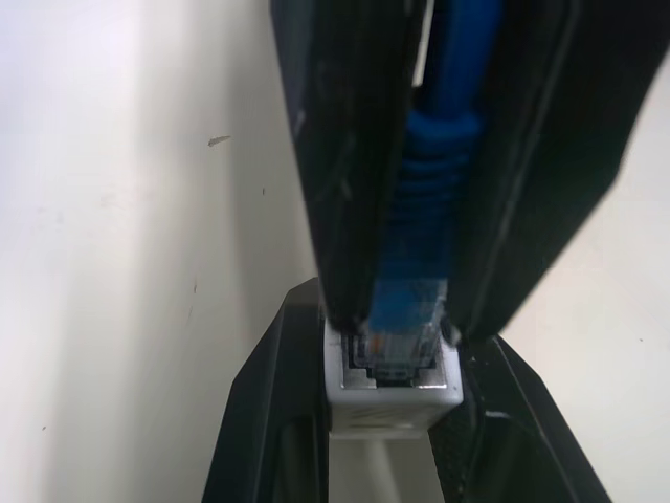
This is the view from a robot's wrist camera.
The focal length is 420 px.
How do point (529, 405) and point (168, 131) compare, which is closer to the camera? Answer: It's point (529, 405).
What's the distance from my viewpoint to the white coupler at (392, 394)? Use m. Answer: The white coupler at (392, 394) sits about 0.062 m away.
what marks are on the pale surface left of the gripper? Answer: small dark specks and scuffs
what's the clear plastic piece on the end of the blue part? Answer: an Ethernet cable plug
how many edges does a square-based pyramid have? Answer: 8 edges
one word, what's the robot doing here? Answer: inserting
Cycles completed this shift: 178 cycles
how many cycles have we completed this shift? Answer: 178 cycles
